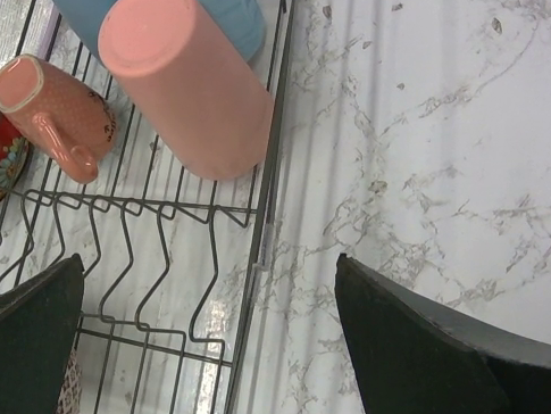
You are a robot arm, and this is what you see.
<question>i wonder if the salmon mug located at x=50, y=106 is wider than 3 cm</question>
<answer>Yes.</answer>
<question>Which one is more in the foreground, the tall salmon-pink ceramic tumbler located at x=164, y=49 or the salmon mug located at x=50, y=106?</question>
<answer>tall salmon-pink ceramic tumbler</answer>
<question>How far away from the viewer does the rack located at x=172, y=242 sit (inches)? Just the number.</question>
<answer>14.4</answer>
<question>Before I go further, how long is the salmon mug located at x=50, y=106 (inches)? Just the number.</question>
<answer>3.9</answer>
